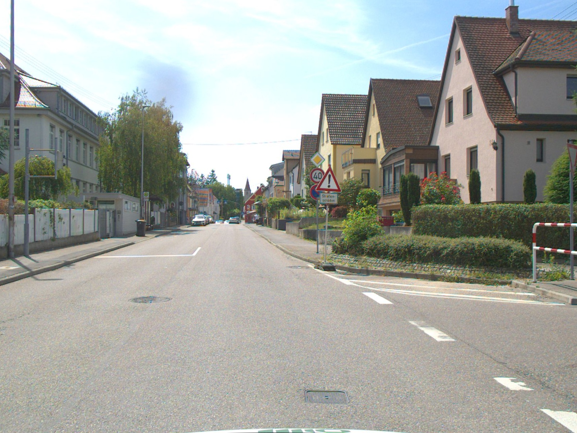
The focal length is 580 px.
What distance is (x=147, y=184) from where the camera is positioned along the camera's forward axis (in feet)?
162

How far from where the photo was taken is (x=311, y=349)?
6.70m

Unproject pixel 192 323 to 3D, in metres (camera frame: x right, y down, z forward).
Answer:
(-1.33, 1.40, 7.98)

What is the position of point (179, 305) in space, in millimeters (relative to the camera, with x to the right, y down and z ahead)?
(-1784, 1394, 9493)

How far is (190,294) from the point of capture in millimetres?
10816

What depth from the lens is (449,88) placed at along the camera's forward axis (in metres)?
31.0

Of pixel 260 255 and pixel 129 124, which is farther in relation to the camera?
pixel 129 124

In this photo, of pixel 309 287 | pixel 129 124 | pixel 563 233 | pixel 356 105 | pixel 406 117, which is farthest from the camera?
pixel 356 105

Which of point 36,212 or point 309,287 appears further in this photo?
point 36,212

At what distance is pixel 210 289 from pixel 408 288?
4.12 meters

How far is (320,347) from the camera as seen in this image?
22.1 feet

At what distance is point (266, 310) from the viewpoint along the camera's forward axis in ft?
30.0

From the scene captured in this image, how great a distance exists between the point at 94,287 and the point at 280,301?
14.9 ft

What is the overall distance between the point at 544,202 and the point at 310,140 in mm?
60586

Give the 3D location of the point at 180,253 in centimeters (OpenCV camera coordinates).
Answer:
(-433, 140, 2321)

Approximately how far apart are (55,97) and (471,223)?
116 feet

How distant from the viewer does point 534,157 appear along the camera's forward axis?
85.0 ft

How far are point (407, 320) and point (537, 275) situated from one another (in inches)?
242

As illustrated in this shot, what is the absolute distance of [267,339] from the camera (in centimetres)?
699

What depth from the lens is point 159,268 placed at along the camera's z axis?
1644 cm

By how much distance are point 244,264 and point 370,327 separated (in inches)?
406

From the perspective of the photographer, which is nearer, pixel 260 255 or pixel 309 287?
pixel 309 287

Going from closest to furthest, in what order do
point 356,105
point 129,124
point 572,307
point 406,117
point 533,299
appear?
1. point 572,307
2. point 533,299
3. point 406,117
4. point 129,124
5. point 356,105
